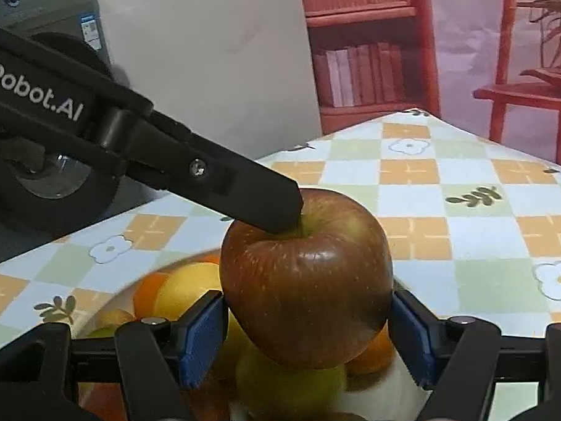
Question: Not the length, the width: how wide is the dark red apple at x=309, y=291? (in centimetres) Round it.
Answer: 5 cm

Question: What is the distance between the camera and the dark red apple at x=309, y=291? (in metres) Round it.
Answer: 0.12 m

